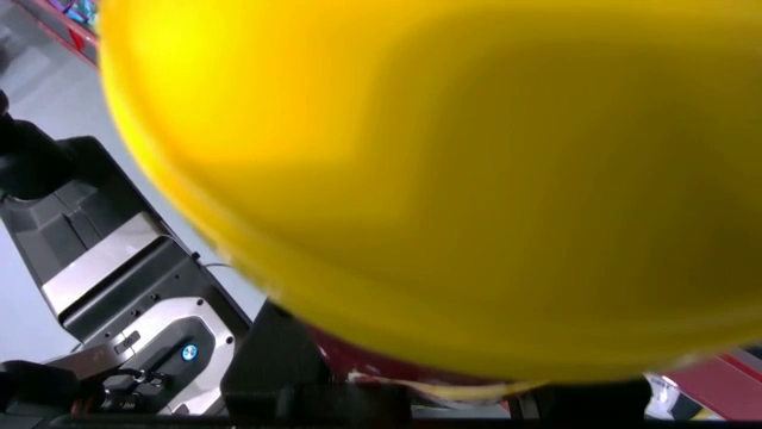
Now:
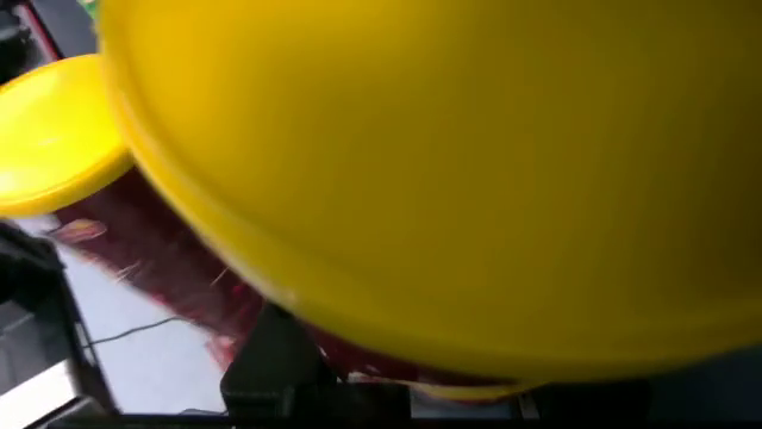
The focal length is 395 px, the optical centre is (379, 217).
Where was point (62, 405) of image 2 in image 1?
[151, 244]
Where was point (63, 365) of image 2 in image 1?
[141, 219]
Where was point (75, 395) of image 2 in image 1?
[159, 235]
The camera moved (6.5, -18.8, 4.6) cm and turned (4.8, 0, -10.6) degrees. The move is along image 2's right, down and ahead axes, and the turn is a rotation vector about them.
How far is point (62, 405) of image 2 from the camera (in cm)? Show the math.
Same point in image 1: (151, 244)
Lens distortion: small
Corrected for the turn = (151, 244) rotated by (-4.8, 0, 10.6) degrees = (146, 235)
Shift in y = 235 - 405 = -170 px
Pixels from centre = 235 - 217 = 18 px
Depth = (focal length · move down - pixels from centre · move ahead) / shift = (395 · (-18.8) - 18 · 4.6) / (-170) = (-7426 - 82.8) / (-170) = -7508.8 / (-170) = 44.2 cm
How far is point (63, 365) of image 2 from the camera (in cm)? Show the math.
Same point in image 1: (141, 219)
Lens distortion: small
Corrected for the turn = (141, 219) rotated by (-4.8, 0, 10.6) degrees = (142, 208)
Shift in y = 208 - 365 = -157 px
Pixels from centre = 208 - 217 = -9 px
Depth = (focal length · move down - pixels from centre · move ahead) / shift = (395 · (-18.8) - (-9) · 4.6) / (-157) = (-7426 - (-41.4)) / (-157) = -7384.6 / (-157) = 47.0 cm
